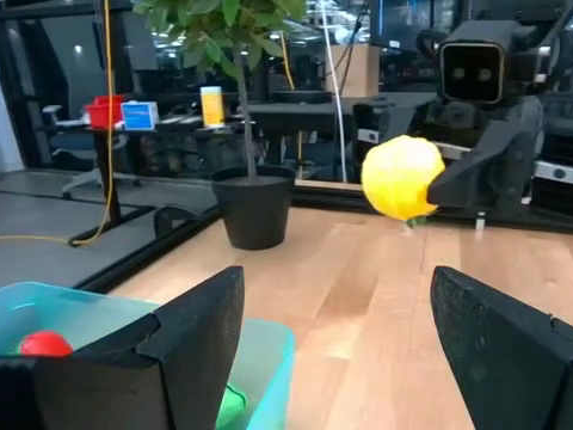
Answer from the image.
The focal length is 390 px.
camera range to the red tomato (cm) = 29
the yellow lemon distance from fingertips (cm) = 13
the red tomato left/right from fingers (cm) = 21 left
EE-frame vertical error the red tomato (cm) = 13 down
